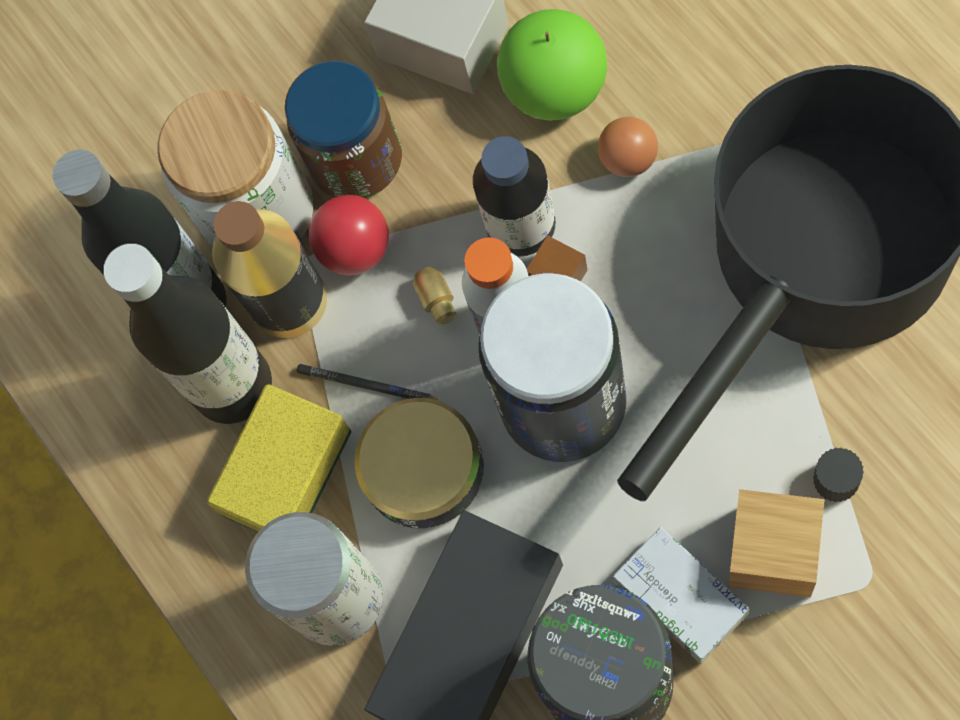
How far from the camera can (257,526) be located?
112.9 centimetres

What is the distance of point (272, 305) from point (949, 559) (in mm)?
480

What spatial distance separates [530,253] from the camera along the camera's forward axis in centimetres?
120.2

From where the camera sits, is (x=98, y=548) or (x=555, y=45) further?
(x=98, y=548)

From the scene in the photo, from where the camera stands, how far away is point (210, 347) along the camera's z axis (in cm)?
106.7

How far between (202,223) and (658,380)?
333 millimetres

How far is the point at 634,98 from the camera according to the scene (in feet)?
4.048

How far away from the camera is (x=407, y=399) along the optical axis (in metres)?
1.149

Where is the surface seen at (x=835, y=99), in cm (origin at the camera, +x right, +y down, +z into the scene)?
(24.4, -17.9, 115.6)

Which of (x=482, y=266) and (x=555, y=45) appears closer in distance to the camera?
(x=482, y=266)

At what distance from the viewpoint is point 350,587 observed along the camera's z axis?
103.9 centimetres

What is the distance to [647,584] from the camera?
3.608ft

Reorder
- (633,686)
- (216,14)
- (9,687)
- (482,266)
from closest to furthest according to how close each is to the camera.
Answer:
1. (633,686)
2. (482,266)
3. (216,14)
4. (9,687)

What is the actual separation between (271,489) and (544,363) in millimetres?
228

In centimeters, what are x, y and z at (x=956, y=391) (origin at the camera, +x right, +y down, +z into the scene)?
(32.2, 2.1, 113.9)

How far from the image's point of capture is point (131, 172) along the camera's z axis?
126.5 cm

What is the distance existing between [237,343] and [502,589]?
0.776 ft

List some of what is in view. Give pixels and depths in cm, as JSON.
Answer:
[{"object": "cube", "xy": [776, 543], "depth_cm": 106.7}, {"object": "ball", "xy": [349, 235], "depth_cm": 116.7}]
